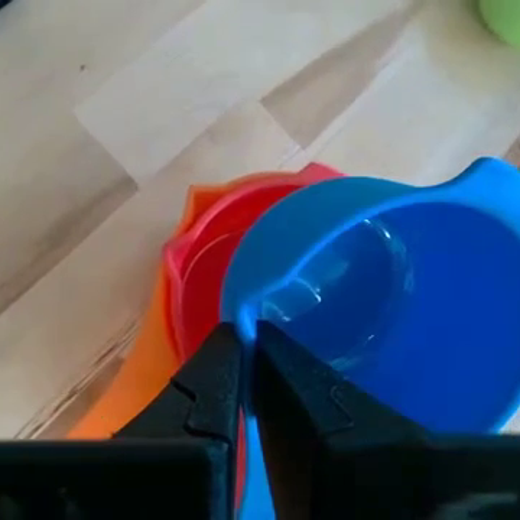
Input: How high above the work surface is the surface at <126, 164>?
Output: ~0 inches.
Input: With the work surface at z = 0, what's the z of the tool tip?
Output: ~4 inches.
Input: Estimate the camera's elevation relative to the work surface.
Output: ~8 inches.
